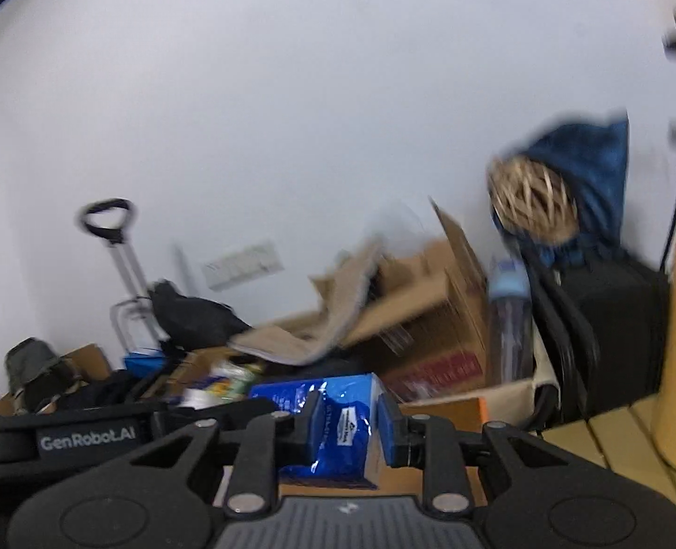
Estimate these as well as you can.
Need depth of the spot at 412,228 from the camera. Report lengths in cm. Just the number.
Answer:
78.1
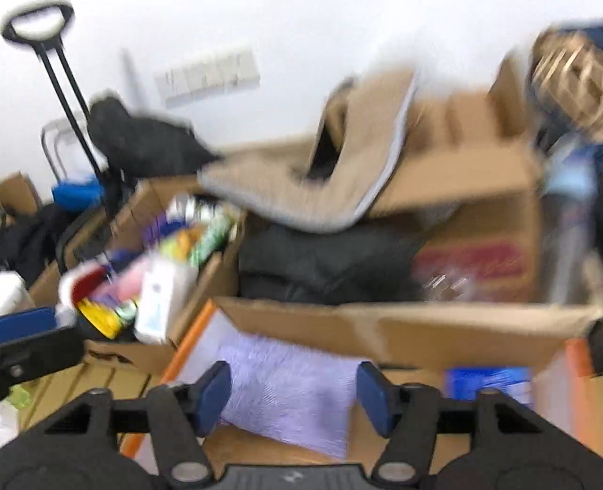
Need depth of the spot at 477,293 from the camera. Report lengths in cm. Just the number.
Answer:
35.4
